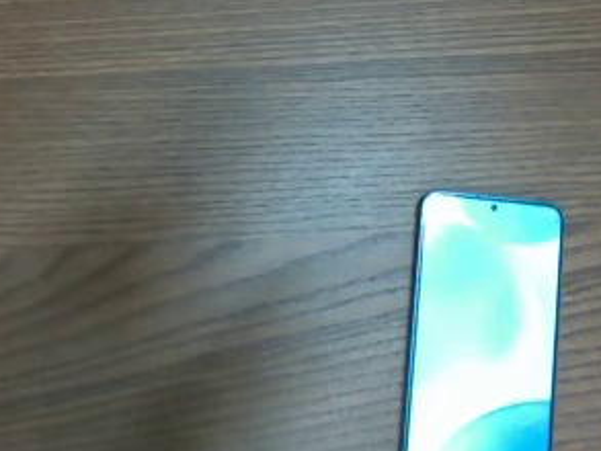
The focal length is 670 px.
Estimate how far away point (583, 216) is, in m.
0.36
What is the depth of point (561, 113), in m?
0.36
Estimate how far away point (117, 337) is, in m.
0.34
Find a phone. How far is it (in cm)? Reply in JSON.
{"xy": [483, 339], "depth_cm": 34.1}
